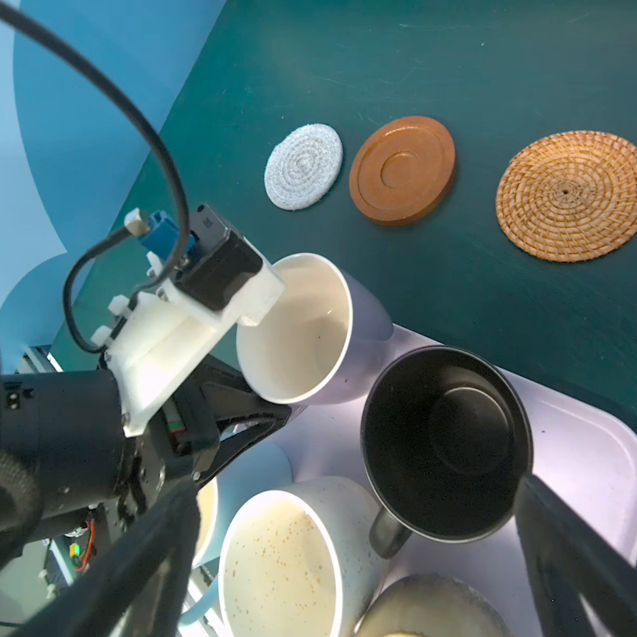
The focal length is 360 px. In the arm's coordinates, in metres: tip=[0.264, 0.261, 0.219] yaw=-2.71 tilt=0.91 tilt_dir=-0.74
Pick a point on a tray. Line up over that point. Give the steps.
Tray: at (592, 452)
Spot straight below the gripper: (464, 455)
Error right in the picture: about 0.080 m
Error up in the picture: about 0.003 m
Picture right, in the arm's axes = (cos(yaw), sin(yaw)) = (cos(-2.71), sin(-2.71)) = (-0.908, -0.418)
Picture up, in the arm's axes = (-sin(yaw), cos(yaw)) = (0.418, -0.908)
Move = error right * picture right + error up * picture up = 0.080 * (-0.908, -0.418) + 0.003 * (0.418, -0.908) = (-0.071, -0.036) m
Target = tip + move = (0.264, 0.261) + (-0.071, -0.036) = (0.193, 0.225) m
Distance to move = sqrt((-0.071)^2 + (-0.036)^2) = 0.080 m
Lined up before moving (within 0.02 m)? 0.080 >= 0.02, so no
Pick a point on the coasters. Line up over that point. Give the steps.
Coasters: at (575, 194)
Spot straight below the gripper: (464, 455)
Error right in the picture: about 0.105 m
Error up in the picture: about 0.180 m
Picture right, in the arm's axes = (cos(yaw), sin(yaw)) = (cos(-2.71), sin(-2.71)) = (-0.908, -0.418)
Picture up, in the arm's axes = (-sin(yaw), cos(yaw)) = (0.418, -0.908)
Move = error right * picture right + error up * picture up = 0.105 * (-0.908, -0.418) + 0.180 * (0.418, -0.908) = (-0.020, -0.207) m
Target = tip + move = (0.264, 0.261) + (-0.020, -0.207) = (0.244, 0.054) m
Distance to move = sqrt((-0.020)^2 + (-0.207)^2) = 0.208 m
Lined up before moving (within 0.02 m)? 0.208 >= 0.02, so no
